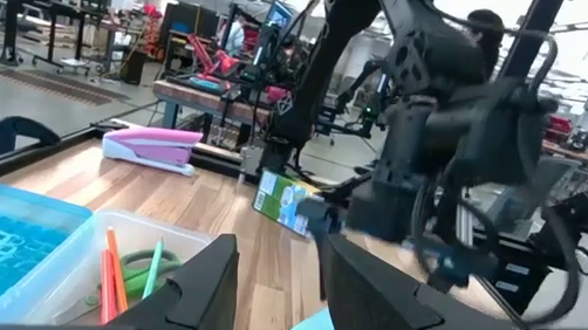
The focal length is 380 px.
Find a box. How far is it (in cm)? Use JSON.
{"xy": [281, 191], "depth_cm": 59.8}
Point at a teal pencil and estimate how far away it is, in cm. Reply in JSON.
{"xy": [159, 246], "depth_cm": 41.3}
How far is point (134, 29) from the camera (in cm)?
451.0
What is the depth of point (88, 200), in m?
0.502
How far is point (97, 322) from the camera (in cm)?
30.9
